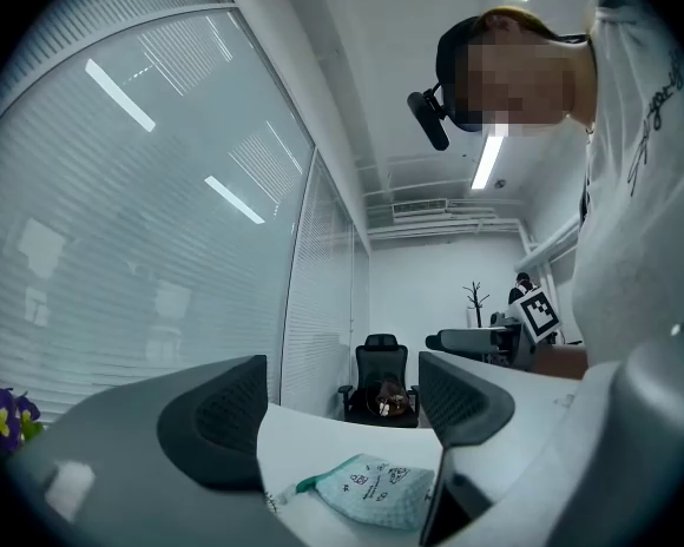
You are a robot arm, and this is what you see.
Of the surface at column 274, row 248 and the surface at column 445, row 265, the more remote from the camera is the surface at column 445, row 265.
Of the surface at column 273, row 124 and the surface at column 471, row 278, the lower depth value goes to the surface at column 273, row 124.
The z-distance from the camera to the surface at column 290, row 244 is 882 millimetres.
